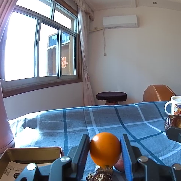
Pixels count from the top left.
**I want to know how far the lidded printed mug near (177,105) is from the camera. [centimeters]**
Approx. 37.1 cm

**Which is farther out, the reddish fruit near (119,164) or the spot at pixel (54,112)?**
The spot at pixel (54,112)

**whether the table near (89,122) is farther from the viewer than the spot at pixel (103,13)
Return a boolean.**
False

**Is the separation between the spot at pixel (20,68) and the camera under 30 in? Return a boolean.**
False

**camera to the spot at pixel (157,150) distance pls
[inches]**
Approx. 8.9 in

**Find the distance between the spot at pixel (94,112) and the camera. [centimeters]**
Approx. 43.8 cm

